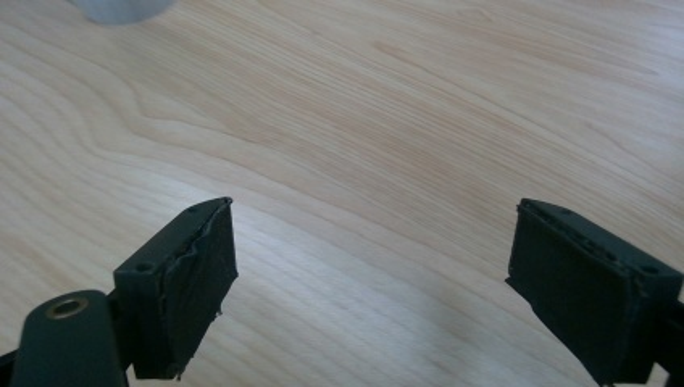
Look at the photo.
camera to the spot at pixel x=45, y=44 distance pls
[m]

0.197 m

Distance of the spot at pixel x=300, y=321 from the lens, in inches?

4.9 in

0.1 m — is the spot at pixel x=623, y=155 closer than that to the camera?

no

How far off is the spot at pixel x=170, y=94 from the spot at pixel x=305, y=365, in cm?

14.5 cm

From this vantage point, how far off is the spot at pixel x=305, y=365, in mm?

118 mm

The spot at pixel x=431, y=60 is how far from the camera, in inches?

7.6 in

